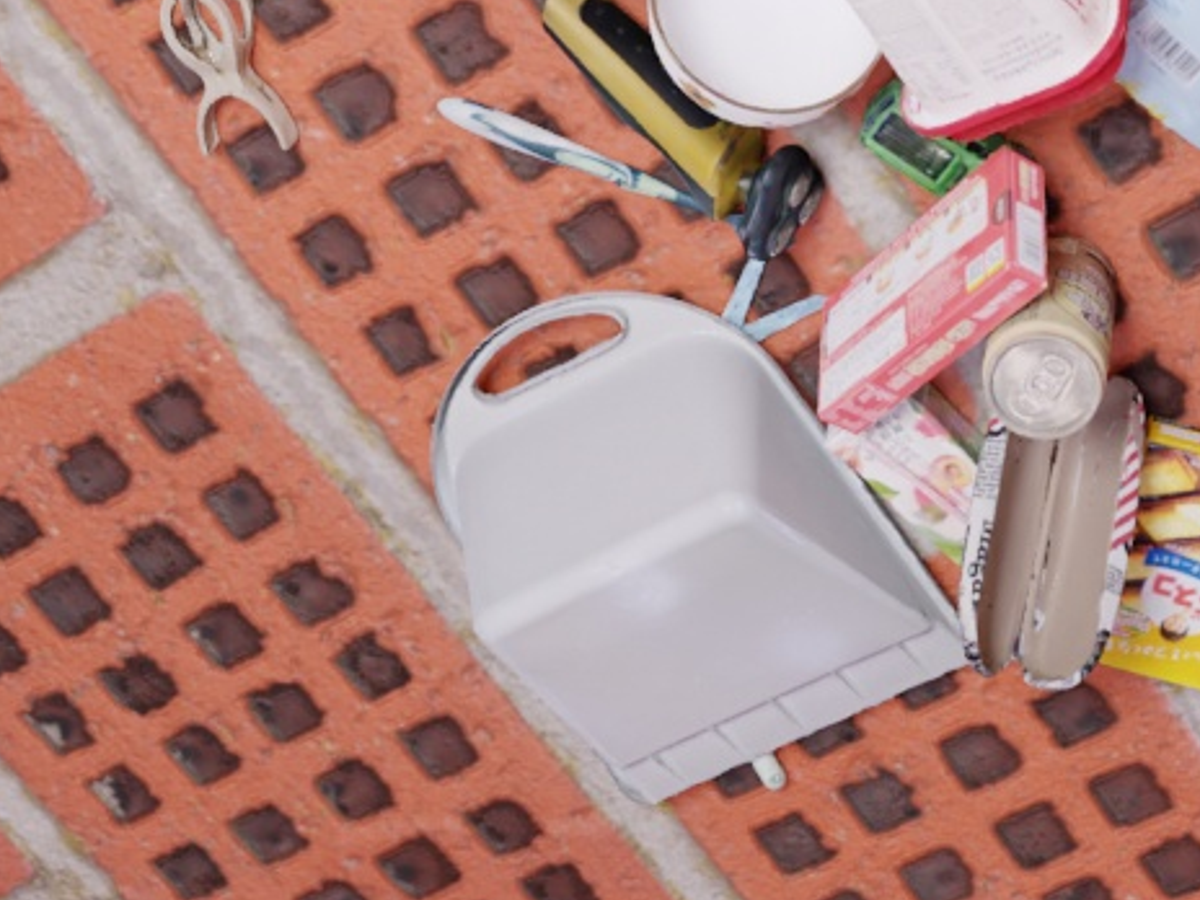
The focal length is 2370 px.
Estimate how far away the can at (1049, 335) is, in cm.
114.3
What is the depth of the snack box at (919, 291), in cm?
114.3
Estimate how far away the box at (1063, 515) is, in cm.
116.8
